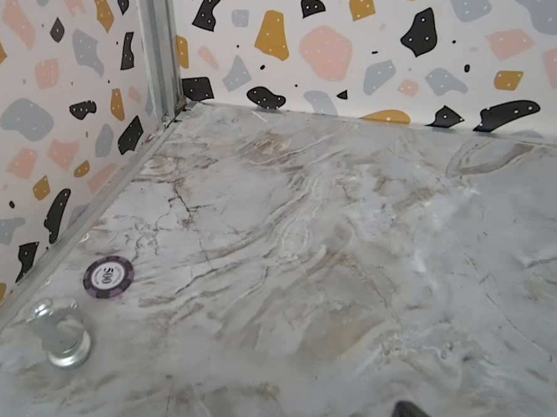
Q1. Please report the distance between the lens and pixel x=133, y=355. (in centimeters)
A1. Approximately 26.9 centimeters

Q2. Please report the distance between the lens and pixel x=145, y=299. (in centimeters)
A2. Approximately 30.3 centimeters

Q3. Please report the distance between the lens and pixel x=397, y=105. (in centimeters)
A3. Approximately 51.5 centimeters

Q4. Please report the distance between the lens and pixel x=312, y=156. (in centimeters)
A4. Approximately 44.6 centimeters

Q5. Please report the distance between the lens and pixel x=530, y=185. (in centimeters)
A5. Approximately 41.7 centimeters

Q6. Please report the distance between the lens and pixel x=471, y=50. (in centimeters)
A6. Approximately 46.8 centimeters

